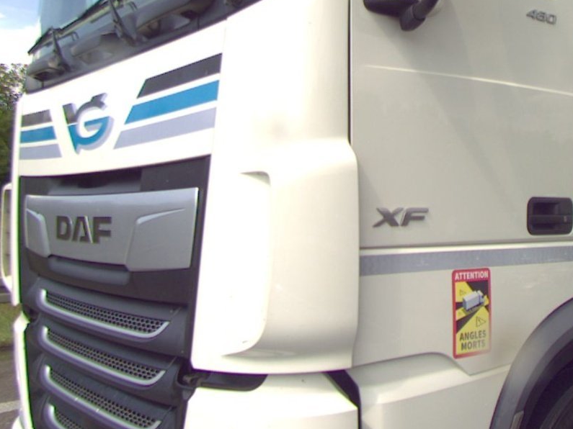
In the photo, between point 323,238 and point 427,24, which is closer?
point 427,24

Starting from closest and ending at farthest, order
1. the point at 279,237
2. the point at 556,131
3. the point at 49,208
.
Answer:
1. the point at 279,237
2. the point at 556,131
3. the point at 49,208

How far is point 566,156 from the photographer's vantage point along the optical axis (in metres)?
2.38

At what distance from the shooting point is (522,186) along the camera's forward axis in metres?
2.20

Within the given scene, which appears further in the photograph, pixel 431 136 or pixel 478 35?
pixel 478 35

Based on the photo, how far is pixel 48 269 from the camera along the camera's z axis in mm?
3436

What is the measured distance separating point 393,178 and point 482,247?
0.79 m

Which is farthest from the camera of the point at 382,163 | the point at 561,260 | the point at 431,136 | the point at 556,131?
the point at 561,260

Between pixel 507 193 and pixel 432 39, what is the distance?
1.86 feet

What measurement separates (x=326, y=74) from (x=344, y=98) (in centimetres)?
9

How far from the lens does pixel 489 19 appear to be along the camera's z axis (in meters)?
2.14

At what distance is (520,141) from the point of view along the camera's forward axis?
7.10ft

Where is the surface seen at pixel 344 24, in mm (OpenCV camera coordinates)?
(160, -489, 1913)

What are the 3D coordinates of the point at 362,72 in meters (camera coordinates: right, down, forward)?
(0.19, -0.34, 1.76)

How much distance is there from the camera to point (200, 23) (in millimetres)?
2374

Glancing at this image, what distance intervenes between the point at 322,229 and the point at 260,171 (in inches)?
11.7

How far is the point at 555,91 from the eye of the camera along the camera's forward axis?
7.59 feet

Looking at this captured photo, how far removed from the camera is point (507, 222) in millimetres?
2180

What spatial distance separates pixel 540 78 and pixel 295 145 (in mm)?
876

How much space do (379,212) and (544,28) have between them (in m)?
1.10

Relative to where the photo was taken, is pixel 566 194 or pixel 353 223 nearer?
pixel 353 223

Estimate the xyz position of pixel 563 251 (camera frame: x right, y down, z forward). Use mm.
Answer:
(936, 120, 2327)

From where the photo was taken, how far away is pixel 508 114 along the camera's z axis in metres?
2.05
